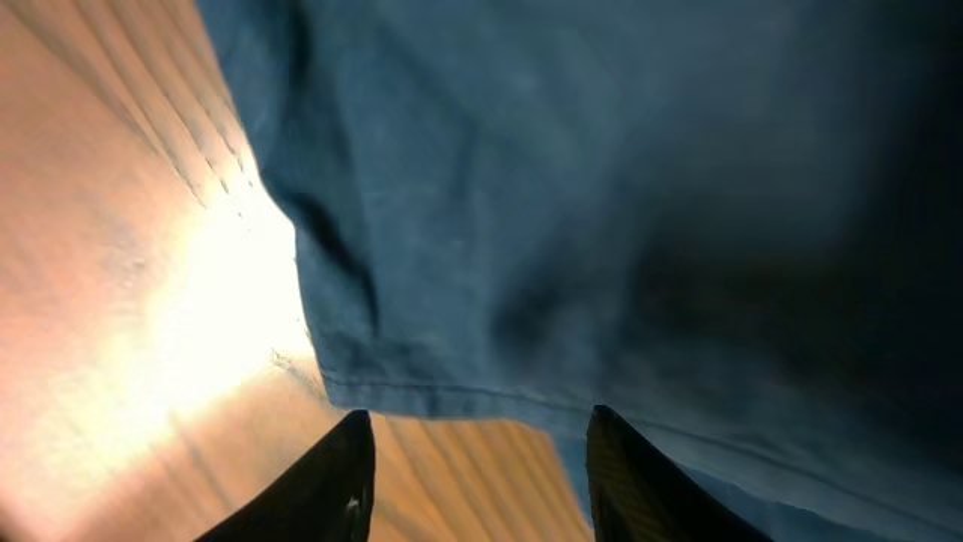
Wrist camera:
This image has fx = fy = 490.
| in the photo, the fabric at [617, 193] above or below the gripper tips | Above |
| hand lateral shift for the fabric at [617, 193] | Right: 34 millimetres |
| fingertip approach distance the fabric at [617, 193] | 42 millimetres |
